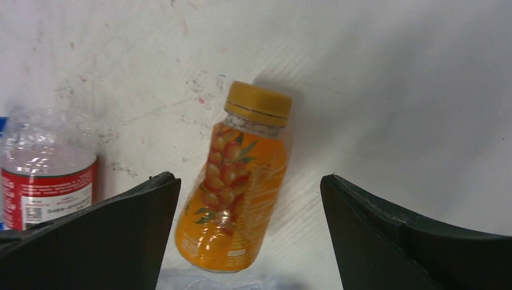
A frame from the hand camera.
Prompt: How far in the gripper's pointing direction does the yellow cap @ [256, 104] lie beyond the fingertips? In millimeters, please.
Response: ~28 mm

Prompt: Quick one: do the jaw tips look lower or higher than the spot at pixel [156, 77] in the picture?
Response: lower

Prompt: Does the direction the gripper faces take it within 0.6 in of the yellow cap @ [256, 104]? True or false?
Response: false

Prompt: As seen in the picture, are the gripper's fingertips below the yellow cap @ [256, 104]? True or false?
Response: true

